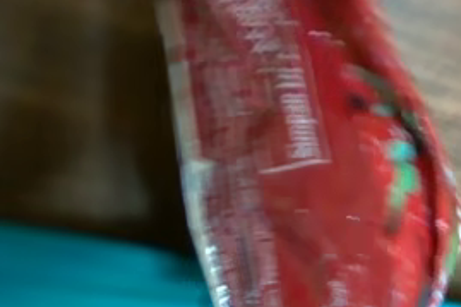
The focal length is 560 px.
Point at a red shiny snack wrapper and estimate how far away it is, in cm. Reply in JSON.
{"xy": [319, 180], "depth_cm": 7.4}
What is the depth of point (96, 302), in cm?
10.3
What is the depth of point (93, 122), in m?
0.10
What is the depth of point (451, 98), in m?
0.12
